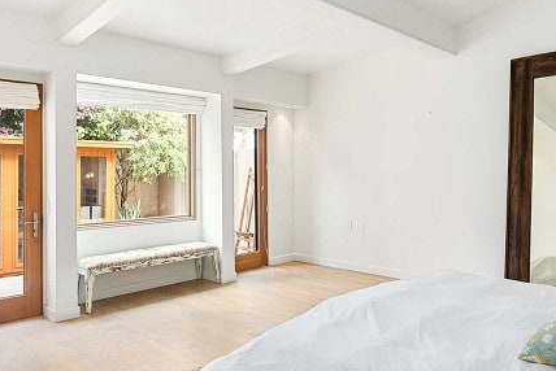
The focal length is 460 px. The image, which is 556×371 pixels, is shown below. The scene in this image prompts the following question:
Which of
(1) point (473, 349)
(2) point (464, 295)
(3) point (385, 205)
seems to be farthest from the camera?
(3) point (385, 205)

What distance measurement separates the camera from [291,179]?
22.1 ft

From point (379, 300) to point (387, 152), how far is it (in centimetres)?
355

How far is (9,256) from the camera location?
14.5 ft

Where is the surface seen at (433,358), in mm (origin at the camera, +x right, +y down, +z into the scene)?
(535, 594, 1526)

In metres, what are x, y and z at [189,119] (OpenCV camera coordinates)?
(-1.05, -0.80, 5.85)

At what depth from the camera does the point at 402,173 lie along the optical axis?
17.3 ft

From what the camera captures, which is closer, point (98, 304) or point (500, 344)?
point (500, 344)

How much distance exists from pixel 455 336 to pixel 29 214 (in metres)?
4.00

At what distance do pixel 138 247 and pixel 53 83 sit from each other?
6.33 ft

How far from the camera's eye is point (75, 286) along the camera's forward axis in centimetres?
444

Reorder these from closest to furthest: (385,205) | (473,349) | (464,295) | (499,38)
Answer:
(473,349) → (464,295) → (499,38) → (385,205)

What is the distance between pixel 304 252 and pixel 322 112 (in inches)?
79.6

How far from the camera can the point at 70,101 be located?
435 cm

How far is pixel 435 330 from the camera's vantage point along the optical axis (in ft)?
5.81

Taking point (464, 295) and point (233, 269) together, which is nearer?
point (464, 295)

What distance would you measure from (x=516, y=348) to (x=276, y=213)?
16.9ft

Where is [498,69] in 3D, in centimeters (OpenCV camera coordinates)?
(215, -114, 427)

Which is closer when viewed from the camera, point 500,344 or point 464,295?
point 500,344

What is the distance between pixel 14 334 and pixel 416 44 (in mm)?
4265

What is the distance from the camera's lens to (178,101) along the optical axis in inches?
215

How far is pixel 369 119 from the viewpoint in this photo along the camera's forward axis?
566 centimetres

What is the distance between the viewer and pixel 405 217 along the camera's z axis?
17.2 feet
